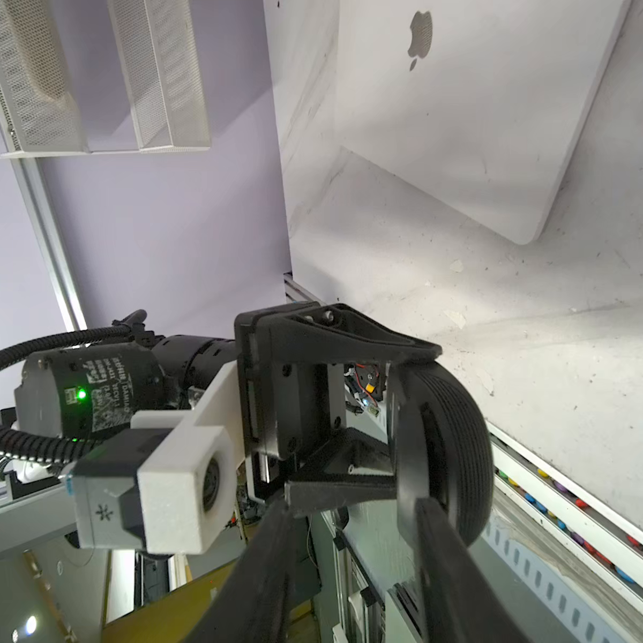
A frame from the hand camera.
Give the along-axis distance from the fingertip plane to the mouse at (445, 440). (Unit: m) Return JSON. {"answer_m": 0.034}
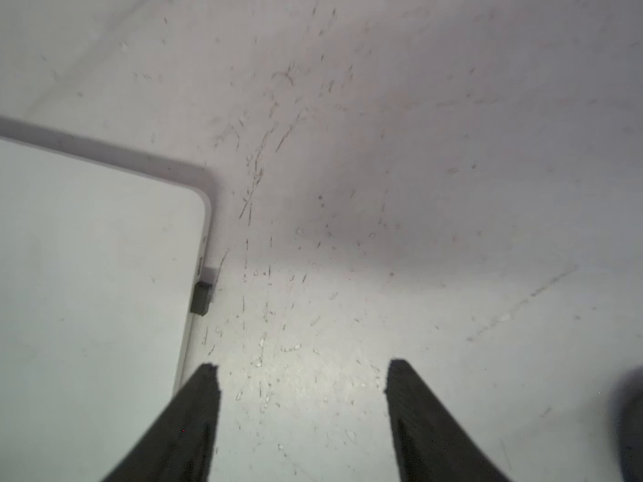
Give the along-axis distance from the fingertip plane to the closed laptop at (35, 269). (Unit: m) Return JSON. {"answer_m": 0.062}
